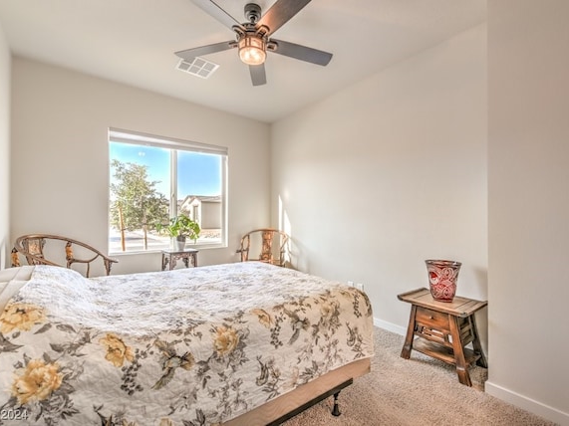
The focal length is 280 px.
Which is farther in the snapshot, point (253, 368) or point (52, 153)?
point (52, 153)

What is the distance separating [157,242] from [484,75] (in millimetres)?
3856

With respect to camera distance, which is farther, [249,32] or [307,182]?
[307,182]

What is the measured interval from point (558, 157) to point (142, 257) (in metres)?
3.91

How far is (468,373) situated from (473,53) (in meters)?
2.44

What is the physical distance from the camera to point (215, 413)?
1.12 metres

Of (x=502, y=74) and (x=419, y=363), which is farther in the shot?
(x=419, y=363)

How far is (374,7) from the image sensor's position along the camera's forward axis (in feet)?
6.66

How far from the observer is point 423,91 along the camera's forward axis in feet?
8.57

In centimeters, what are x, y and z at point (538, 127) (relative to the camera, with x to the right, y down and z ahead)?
(148, -49, 162)

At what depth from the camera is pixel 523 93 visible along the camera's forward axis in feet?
5.52

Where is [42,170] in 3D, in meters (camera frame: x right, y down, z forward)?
(-2.45, -0.43, 2.92)

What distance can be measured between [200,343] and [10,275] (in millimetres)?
1104

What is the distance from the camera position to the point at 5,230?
258cm

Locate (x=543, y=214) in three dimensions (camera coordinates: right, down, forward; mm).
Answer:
(1480, 9, 1594)

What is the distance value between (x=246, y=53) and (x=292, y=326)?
5.74 ft

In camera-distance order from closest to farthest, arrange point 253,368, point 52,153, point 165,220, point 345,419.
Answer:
point 253,368 → point 345,419 → point 52,153 → point 165,220

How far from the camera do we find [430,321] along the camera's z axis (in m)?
2.15

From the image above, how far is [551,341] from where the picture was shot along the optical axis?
1.57 m

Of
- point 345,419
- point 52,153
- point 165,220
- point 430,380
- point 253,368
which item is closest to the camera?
point 253,368

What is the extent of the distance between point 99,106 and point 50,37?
0.81m

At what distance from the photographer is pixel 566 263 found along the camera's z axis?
152cm

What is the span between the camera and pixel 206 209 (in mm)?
4160
